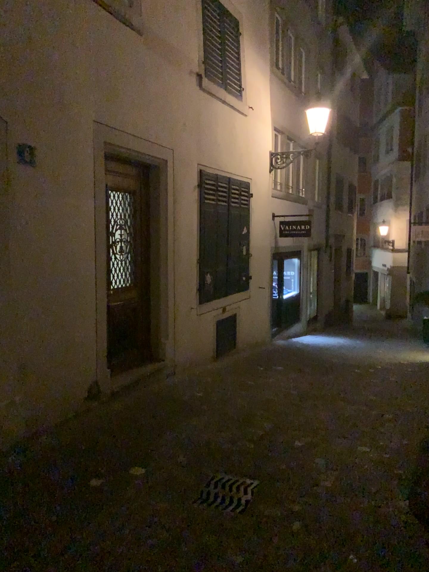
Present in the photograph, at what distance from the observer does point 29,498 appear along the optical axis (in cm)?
312

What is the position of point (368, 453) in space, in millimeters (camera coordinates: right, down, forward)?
(1260, 1413, 3859)

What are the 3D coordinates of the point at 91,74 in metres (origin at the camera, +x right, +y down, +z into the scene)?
(-1.17, -1.98, 4.56)

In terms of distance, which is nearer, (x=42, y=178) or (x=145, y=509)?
(x=145, y=509)

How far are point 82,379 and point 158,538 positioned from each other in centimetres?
231

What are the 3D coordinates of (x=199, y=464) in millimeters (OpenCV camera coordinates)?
(-115, 1445, 3709)

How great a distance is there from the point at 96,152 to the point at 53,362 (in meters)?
2.07

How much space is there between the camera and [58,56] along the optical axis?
13.5 feet

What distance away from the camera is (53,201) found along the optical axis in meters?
4.15

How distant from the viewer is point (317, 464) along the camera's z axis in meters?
3.67

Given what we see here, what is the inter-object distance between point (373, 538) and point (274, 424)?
1876 mm

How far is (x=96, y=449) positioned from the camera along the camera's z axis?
3916 millimetres

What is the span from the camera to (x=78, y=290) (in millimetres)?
4574

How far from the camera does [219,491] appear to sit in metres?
3.31

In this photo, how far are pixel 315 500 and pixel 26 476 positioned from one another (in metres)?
2.01

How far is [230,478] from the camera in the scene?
3.50 m

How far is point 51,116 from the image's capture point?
160 inches

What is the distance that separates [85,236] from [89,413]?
1.71 m

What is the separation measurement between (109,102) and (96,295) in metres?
1.97
